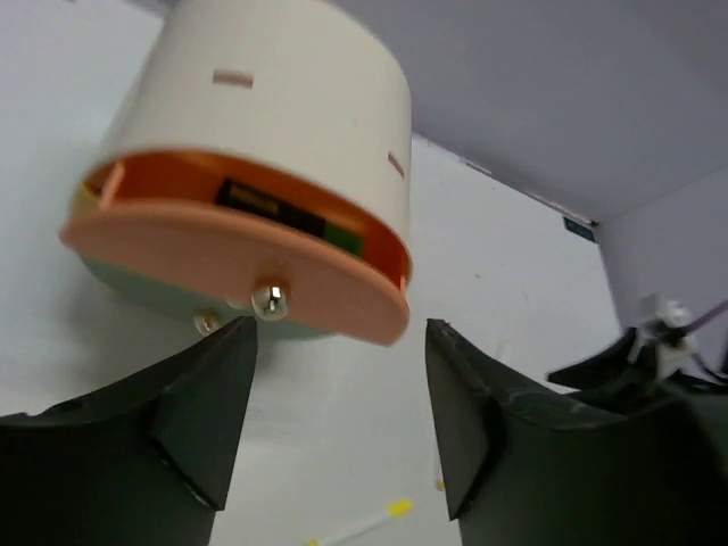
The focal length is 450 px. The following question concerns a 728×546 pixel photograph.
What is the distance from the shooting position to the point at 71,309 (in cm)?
37.8

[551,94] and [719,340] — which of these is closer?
[551,94]

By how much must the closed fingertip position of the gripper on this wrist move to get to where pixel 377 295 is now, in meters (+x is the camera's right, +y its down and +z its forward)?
(0.018, -0.007, 0.104)

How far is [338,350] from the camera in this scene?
50.6cm

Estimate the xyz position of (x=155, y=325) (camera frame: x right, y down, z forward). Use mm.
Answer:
(-185, 45, 411)

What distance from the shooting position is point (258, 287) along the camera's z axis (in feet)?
0.803

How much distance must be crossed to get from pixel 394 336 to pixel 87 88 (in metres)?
0.420

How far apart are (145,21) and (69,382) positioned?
0.434m

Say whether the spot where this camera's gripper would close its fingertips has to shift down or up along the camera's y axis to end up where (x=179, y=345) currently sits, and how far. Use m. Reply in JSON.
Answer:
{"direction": "down", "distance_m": 0.047}

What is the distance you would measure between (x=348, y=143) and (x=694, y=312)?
0.840 meters

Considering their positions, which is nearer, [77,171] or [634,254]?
[77,171]

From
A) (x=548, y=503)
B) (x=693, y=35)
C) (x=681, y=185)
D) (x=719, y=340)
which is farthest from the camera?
(x=681, y=185)

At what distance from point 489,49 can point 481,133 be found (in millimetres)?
161

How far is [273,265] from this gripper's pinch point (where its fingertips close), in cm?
9.4

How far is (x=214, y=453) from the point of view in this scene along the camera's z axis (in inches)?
4.30

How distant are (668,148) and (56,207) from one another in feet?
3.053

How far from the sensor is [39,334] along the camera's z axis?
36.0 centimetres

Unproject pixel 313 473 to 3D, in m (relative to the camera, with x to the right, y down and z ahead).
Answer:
(-0.041, 0.193, 0.438)

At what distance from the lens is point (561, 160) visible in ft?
2.690

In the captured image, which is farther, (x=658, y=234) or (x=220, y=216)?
(x=658, y=234)

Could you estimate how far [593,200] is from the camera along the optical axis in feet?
3.043

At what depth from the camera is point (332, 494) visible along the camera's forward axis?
0.440 meters

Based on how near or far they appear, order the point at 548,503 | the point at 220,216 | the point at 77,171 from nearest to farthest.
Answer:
the point at 548,503 → the point at 220,216 → the point at 77,171

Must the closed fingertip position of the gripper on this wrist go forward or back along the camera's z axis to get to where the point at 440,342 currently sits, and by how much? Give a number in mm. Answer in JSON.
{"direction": "back", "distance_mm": 26}

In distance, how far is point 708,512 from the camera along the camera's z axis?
0.035 meters

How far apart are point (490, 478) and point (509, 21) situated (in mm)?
655

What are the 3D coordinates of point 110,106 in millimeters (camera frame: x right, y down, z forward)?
(-260, -182, 470)
